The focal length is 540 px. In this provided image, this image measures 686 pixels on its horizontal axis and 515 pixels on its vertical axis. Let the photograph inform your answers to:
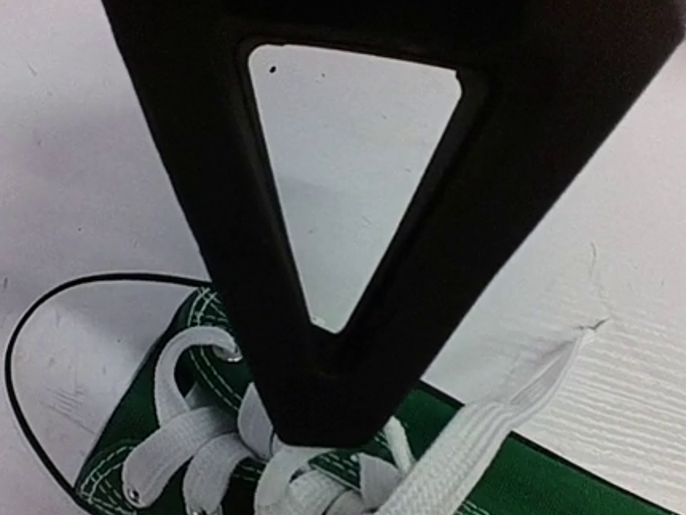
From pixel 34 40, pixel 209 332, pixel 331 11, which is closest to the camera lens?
pixel 331 11

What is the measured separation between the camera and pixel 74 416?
13.3 centimetres

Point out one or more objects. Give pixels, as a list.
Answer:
- flat white lace (492, 424)

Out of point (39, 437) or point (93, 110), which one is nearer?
point (39, 437)

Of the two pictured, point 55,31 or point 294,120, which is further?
point 55,31

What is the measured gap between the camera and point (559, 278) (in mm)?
198

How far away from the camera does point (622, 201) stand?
0.217 meters

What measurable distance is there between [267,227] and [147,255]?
162 millimetres

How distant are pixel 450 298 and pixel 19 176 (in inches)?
9.69

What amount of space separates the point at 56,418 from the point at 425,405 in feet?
0.342

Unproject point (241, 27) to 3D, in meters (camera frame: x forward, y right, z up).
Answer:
(0.052, -0.010, 0.023)

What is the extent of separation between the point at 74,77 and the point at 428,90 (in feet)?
0.639

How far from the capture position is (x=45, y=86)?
27.0cm

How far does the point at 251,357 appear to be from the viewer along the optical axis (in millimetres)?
73

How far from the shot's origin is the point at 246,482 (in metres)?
0.118

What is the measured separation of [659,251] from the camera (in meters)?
0.204

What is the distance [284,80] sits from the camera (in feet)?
0.846

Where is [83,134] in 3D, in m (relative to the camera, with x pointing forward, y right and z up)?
(0.247, -0.129, 0.062)
